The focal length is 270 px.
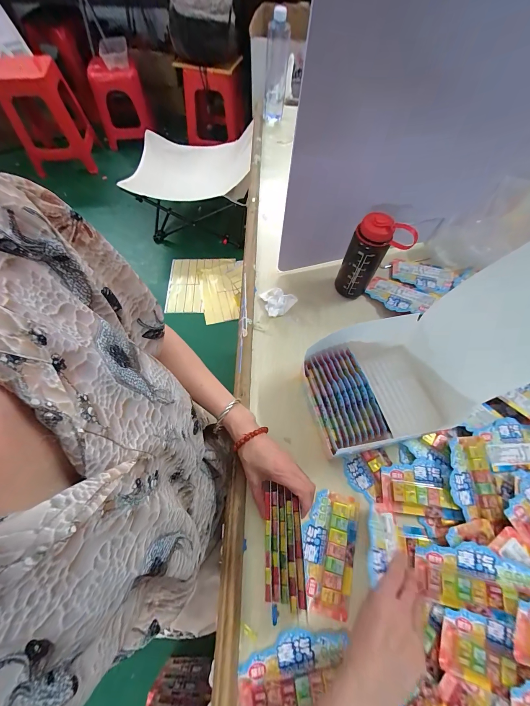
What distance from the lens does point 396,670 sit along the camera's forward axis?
0.28m

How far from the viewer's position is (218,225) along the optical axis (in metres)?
1.46

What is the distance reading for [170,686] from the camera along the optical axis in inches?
25.43

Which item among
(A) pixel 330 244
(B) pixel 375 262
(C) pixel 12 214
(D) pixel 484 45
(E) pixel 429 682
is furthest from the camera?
(A) pixel 330 244

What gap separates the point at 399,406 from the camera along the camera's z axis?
46.3 cm

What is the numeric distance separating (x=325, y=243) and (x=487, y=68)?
0.54 m

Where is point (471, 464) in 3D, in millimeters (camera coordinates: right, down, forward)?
(315, 170, 417)

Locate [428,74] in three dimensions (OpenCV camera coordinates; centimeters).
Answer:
(15.2, -26.0, 25.4)

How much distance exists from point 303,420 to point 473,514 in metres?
0.27

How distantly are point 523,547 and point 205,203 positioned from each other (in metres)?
1.59

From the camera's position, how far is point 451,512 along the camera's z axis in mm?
400

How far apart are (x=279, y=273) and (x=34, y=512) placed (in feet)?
1.87

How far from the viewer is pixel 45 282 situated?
0.19 metres

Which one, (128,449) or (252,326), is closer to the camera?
(128,449)

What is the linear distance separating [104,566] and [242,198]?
56.20 inches

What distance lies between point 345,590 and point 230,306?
3.712ft

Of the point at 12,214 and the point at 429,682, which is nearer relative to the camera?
the point at 12,214

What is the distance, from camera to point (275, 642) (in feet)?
1.12

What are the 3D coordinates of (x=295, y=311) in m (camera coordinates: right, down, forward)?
(0.065, -0.087, 0.573)

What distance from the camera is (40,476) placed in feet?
0.48

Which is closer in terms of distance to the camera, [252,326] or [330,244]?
[252,326]

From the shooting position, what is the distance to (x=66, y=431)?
0.15m

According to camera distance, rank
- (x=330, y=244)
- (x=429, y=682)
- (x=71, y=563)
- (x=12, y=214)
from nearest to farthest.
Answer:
(x=71, y=563), (x=12, y=214), (x=429, y=682), (x=330, y=244)
